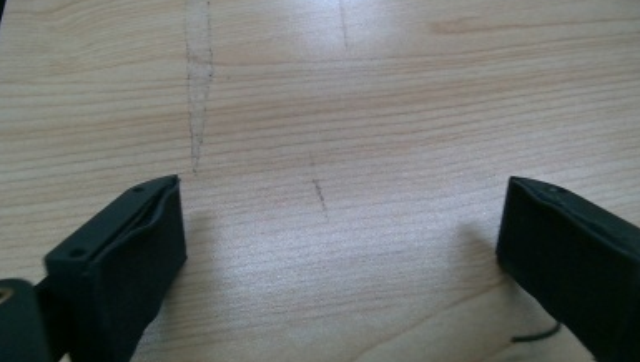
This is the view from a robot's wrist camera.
At what distance from the camera does the spot at pixel (556,5) appear? Report lengths in centimetres. Just the number. 14.5
Which lies at the greater depth: the spot at pixel (537,216) or the spot at pixel (368,221)? spot at pixel (368,221)
Is the spot at pixel (361,281) or the spot at pixel (592,75) the nearer one? spot at pixel (361,281)
